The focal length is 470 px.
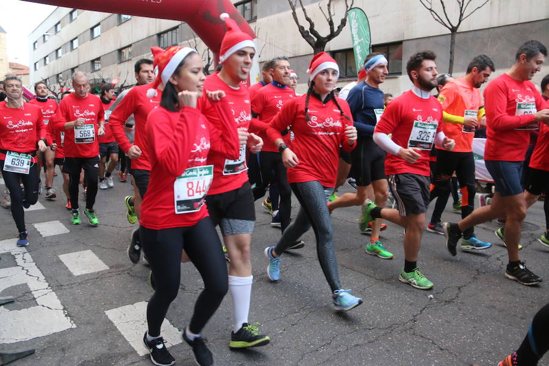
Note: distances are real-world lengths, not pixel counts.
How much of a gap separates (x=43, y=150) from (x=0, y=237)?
1.23 meters

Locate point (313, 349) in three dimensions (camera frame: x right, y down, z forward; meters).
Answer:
(0.25, 1.08, 3.06)

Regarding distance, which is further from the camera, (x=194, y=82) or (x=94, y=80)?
(x=94, y=80)

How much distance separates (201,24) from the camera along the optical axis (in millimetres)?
8242

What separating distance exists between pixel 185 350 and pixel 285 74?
146 inches

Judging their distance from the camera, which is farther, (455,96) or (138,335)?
(455,96)

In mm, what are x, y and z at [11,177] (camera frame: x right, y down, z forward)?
(-3157, -62, 5684)

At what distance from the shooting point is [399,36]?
56.0 ft

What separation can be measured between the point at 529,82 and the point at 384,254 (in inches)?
85.4

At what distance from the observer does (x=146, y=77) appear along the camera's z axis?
5.09 metres

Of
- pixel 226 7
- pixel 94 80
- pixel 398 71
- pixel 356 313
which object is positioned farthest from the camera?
pixel 94 80

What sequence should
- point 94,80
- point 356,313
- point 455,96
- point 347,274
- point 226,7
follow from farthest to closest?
point 94,80 → point 226,7 → point 455,96 → point 347,274 → point 356,313

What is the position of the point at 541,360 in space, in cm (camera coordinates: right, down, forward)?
(166, 110, 294)

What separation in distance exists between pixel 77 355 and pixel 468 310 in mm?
2822

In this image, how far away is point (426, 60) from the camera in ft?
13.3

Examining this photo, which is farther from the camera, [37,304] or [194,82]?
[37,304]

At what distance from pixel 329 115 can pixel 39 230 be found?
453 centimetres

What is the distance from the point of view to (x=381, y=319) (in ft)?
11.5

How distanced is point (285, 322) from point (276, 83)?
3.33 metres

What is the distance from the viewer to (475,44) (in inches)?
583

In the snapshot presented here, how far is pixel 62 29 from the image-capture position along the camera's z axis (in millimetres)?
55281

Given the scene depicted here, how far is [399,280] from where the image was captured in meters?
4.30

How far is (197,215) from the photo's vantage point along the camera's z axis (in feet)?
8.64
